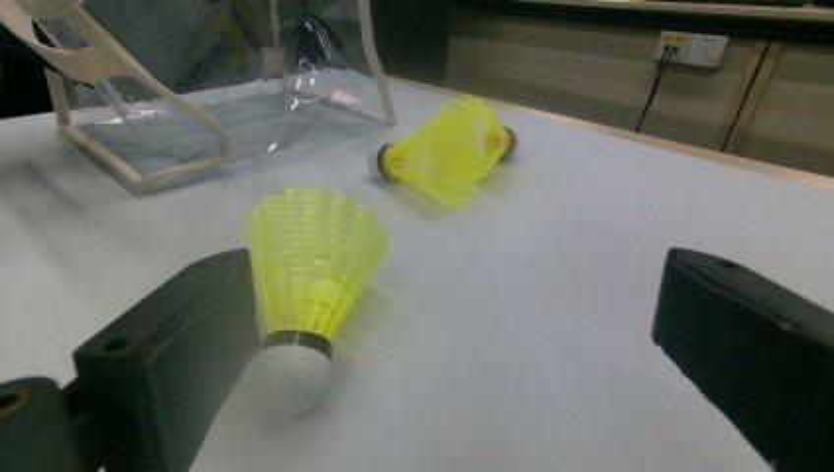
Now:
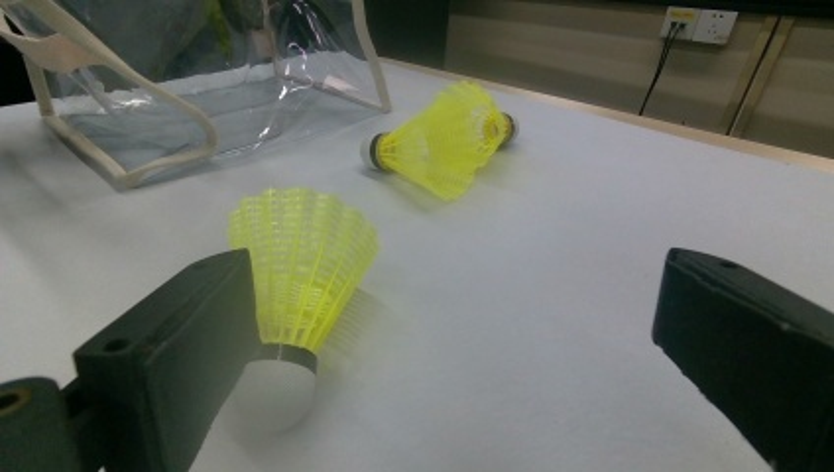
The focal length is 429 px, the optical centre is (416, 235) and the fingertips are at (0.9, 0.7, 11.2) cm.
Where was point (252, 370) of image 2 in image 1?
[271, 356]
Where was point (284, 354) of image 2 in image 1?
[301, 340]
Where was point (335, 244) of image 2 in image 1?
[350, 240]
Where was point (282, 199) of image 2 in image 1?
[300, 197]
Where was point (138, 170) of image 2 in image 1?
[154, 176]
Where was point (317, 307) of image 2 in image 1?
[333, 299]
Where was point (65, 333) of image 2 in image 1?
[87, 324]
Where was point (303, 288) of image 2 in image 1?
[320, 280]
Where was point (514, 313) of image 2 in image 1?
[517, 312]
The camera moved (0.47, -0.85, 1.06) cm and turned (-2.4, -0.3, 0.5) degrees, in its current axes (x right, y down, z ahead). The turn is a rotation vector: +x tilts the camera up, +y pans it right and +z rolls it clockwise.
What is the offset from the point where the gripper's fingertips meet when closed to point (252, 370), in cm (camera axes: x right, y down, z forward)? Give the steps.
Same point in image 1: (271, 356)
Lens distortion: small
Without the rotation = (271, 356) rotated by (2.4, 0.3, -0.5) degrees = (276, 338)
Disparity in y = 338 - 370 = -32 px
Pixels from centre = 338 - 235 = 103 px
Depth = (focal length * move down - pixels from centre * move ahead) / disparity = (429 * (-0.85) - 103 * 1.06) / (-32) = (-364.65 - 109.18) / (-32) = -473.83 / (-32) = 14.8 cm
Right of the camera = (x - centre x) * depth / focal length = (252 - 416) * 14.8 / 429 = -5.7 cm
Down from the camera = (y - centre y) * depth / focal length = (370 - 235) * 14.8 / 429 = 4.7 cm
From the fingertips = (right, down, depth) - fingertips = (-5.7, 4.7, 14.8) - (0.9, 0.7, 11.2) = (-6.6, 4.0, 3.6) cm
Between the fingers? no
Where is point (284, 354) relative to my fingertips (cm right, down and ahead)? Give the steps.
Same point in image 1: (301, 340)
Lens distortion: small
Without the rotation = (301, 340) rotated by (2.4, 0.3, -0.5) degrees = (305, 322)
Disparity in y = 322 - 354 = -32 px
Pixels from centre = 322 - 235 = 87 px
Depth = (focal length * move down - pixels from centre * move ahead) / disparity = (429 * (-0.85) - 87 * 1.06) / (-32) = (-364.65 - 92.22) / (-32) = -456.87 / (-32) = 14.3 cm
Right of the camera = (x - centre x) * depth / focal length = (284 - 416) * 14.3 / 429 = -4.4 cm
Down from the camera = (y - centre y) * depth / focal length = (354 - 235) * 14.3 / 429 = 4.0 cm
From the fingertips = (right, down, depth) - fingertips = (-4.4, 4.0, 14.3) - (0.9, 0.7, 11.2) = (-5.3, 3.3, 3.1) cm
Between the fingers? no
